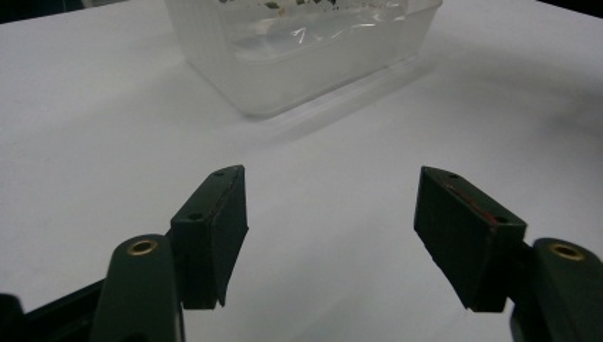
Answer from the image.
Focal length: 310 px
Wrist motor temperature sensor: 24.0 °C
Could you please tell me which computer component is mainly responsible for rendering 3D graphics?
The graphics processor (GPU).
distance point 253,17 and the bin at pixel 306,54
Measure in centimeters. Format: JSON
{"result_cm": 13.6}
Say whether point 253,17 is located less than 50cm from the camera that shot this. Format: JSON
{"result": true}
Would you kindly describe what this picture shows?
A dark gripper is open above a plain white surface, with a translucent plastic container standing at the top of the view.
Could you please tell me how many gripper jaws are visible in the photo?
Two jaws.
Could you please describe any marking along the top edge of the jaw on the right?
There is a thin reddish streak along its top edge.
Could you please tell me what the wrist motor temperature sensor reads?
The wrist motor temperature sensor reads 24.0 °C.
